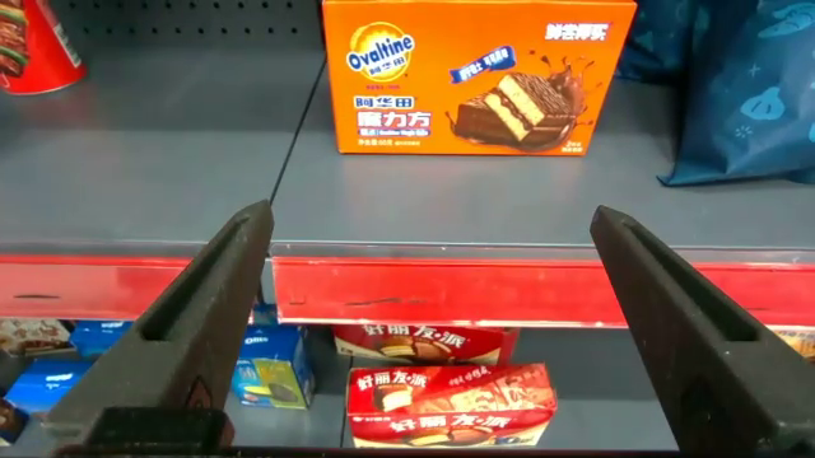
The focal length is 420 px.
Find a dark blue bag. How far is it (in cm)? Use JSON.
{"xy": [748, 135], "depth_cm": 24.1}
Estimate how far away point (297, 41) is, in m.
0.454
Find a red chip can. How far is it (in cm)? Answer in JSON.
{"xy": [41, 62], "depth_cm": 36.6}
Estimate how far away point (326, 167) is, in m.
0.289
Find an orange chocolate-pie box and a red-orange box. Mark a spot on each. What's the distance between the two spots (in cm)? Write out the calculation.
Orange chocolate-pie box: pixel (439, 406), depth: about 46.8 cm
Red-orange box: pixel (400, 342), depth: about 58.1 cm
Gap in the image plane: about 6.2 cm
Depth gap = 58.1 - 46.8 = 11.3 cm
Distance = sqrt(gap in the image plane^2 + depth gap^2) = sqrt(6.2^2 + 11.3^2) = 12.9 cm
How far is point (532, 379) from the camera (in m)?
0.484
